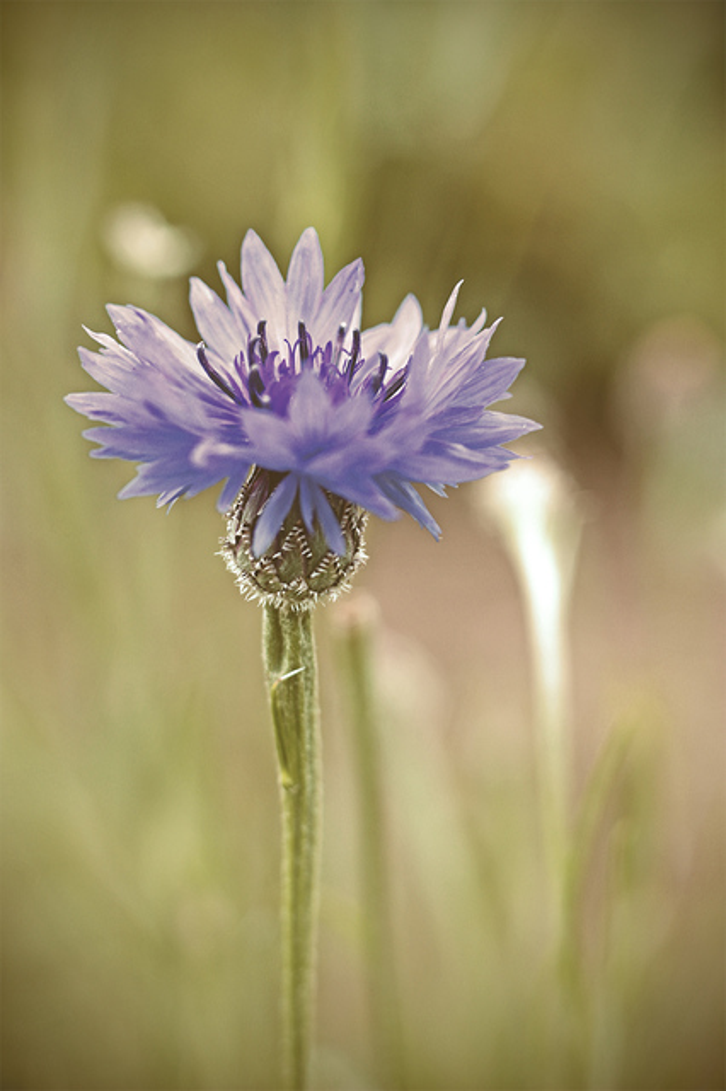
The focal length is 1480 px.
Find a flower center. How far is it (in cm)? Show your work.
Pixel: (299, 358)
Endpoints: (203, 369), (408, 372)
Size in pixels = √((408 - 203)² + (372 - 369)²) = 205 px
Real size ≈ 1.8 cm
Depth = focal length × real size / size in pixels = 1480 × 1.8 / 205 = 13.0 cm
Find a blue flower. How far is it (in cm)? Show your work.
Pixel: (299, 396)
Endpoints: (70, 396), (537, 427)
Size in pixels = √((537 - 70)² + (427 - 396)²) = 468 px
Real size ≈ 3.9 cm
Depth = focal length × real size / size in pixels = 1480 × 3.9 / 468 = 12.3 cm
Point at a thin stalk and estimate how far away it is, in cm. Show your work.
Pixel: (372, 846)
Endpoints: (355, 600), (389, 1085)
Size in pixels = √((389 - 355)² + (1085 - 600)²) = 486 px
Real size ≈ 5.6 cm
Depth = focal length × real size / size in pixels = 1480 × 5.6 / 486 = 17.1 cm
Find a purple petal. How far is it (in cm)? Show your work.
Pixel: (304, 282)
Endpoints: (293, 341), (311, 227)
Size in pixels = √((311 - 293)² + (341 - 227)²) = 115 px
Real size ≈ 1.1 cm
Depth = focal length × real size / size in pixels = 1480 × 1.1 / 115 = 14.2 cm
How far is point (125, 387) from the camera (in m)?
0.123
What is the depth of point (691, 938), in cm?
24.7
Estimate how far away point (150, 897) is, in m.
0.215
